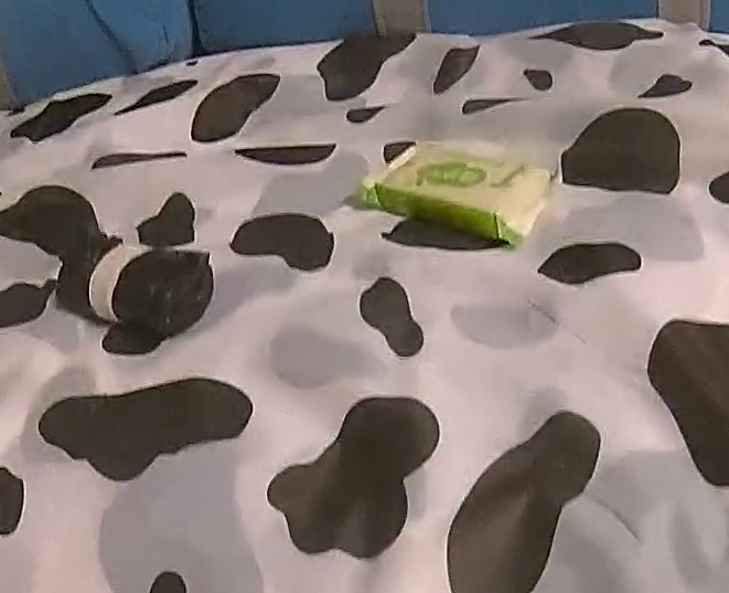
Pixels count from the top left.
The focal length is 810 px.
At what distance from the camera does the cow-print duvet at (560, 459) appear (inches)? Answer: 11.9
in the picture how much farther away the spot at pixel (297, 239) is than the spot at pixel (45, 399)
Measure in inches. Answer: 2.9
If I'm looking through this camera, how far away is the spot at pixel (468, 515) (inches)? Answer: 11.4
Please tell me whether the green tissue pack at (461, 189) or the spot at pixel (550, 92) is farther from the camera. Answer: spot at pixel (550, 92)
